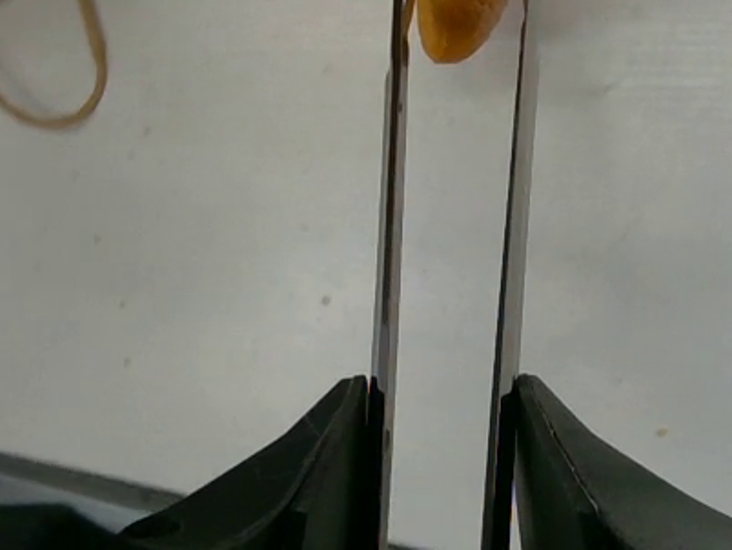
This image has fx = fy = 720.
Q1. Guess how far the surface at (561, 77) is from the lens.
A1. 11.1 in

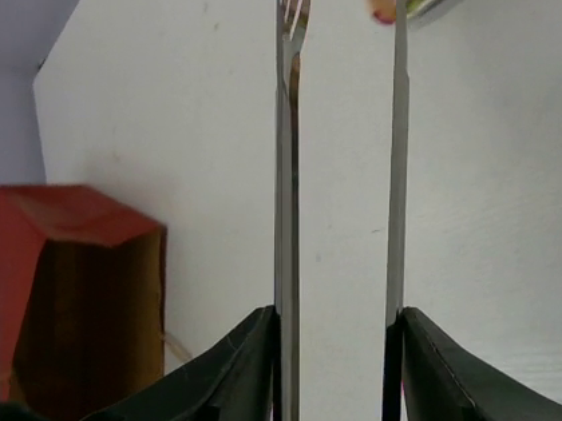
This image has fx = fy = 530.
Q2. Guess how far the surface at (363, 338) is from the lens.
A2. 13.8 in

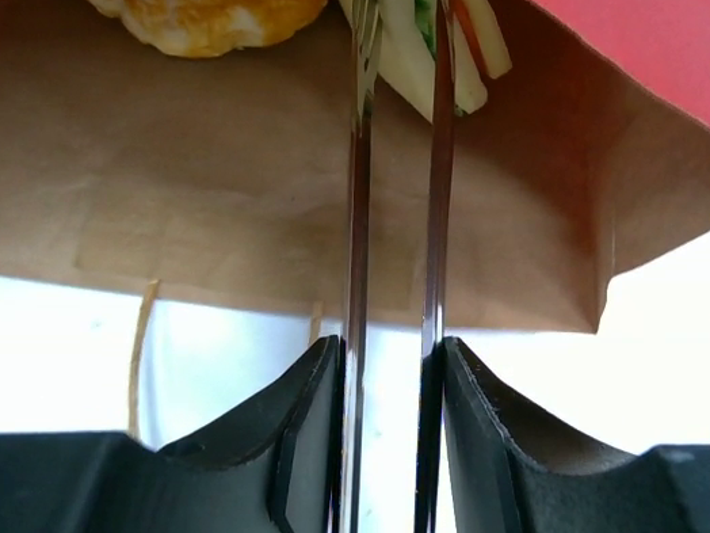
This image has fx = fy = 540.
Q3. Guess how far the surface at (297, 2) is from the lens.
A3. 9.6 in

